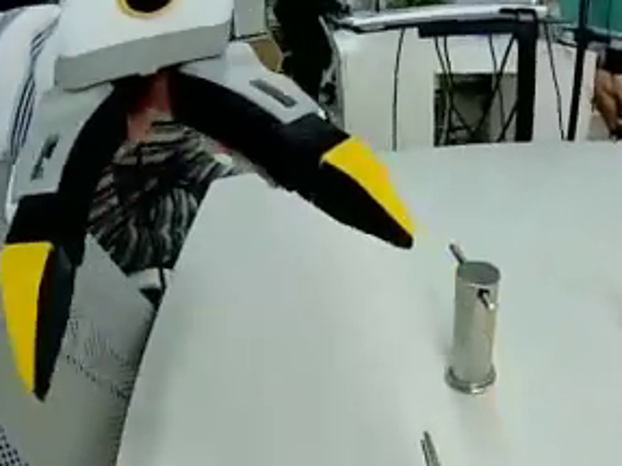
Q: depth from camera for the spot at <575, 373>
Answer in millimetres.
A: Approx. 198 millimetres
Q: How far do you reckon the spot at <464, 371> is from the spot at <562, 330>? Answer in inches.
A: Approx. 3.0 inches
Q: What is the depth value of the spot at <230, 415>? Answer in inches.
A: Approx. 8.7 inches
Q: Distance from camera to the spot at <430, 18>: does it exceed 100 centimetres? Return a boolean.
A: False
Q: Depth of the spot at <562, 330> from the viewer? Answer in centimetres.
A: Approx. 23.0 centimetres
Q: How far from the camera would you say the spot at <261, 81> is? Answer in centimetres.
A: Approx. 20.1 centimetres
